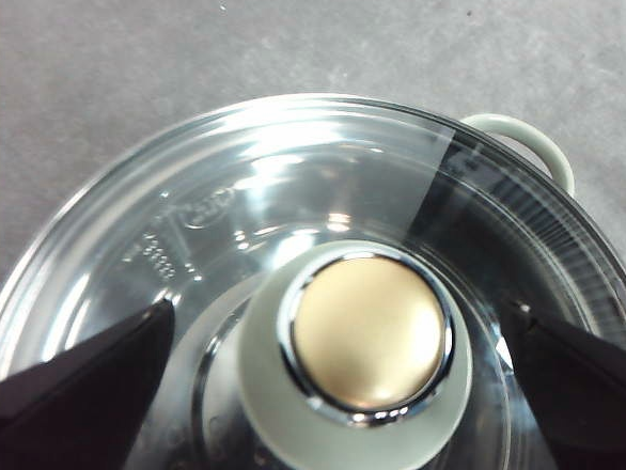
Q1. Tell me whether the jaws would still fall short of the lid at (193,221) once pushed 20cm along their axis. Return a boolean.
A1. False

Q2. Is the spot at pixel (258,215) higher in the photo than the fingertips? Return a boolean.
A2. True

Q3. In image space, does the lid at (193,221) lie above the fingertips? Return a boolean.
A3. True

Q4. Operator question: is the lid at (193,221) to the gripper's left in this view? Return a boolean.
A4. True

